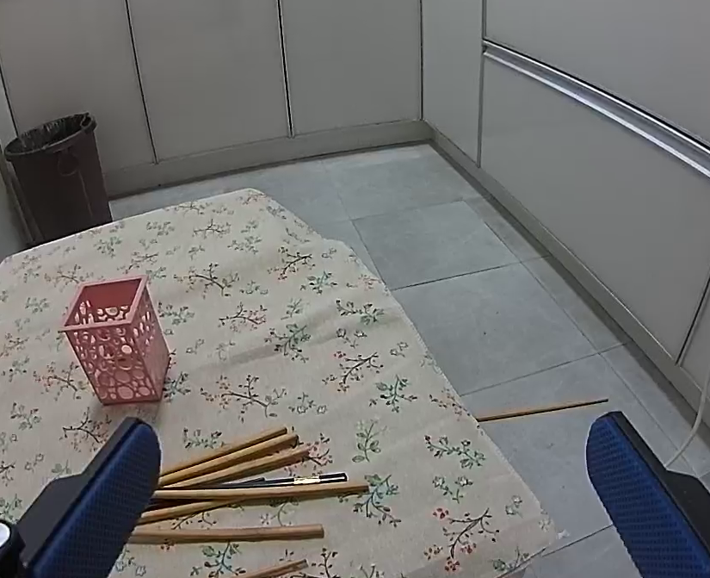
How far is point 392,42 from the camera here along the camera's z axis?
146.4 cm

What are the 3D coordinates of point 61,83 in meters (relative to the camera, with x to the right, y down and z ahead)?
(-0.846, -0.578, 1.268)

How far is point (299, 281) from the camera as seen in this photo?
0.66m

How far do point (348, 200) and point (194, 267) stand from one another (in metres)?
0.78

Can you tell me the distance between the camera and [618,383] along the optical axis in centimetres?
82.8

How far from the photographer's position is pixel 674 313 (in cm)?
72.3

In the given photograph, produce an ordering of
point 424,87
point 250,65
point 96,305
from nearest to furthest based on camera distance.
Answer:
point 96,305 < point 250,65 < point 424,87

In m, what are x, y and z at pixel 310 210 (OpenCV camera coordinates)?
(-0.119, -0.206, 1.388)

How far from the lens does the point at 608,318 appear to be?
3.177 ft

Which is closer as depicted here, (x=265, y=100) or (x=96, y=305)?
(x=96, y=305)

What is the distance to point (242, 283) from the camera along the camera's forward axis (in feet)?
2.17

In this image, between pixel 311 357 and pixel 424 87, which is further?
pixel 424 87

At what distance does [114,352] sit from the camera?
1.548 ft

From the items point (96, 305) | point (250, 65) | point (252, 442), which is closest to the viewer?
point (252, 442)

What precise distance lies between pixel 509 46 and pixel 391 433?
90.3 centimetres

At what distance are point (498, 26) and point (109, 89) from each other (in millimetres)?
1059

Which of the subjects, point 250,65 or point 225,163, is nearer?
point 250,65

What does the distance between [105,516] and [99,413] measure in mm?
478

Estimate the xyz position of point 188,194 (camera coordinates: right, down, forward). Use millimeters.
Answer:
(-493, -276, 1494)

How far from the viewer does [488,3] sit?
1048 mm

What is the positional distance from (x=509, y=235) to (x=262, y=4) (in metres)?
0.91

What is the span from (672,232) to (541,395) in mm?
341

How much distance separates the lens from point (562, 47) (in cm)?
84.0
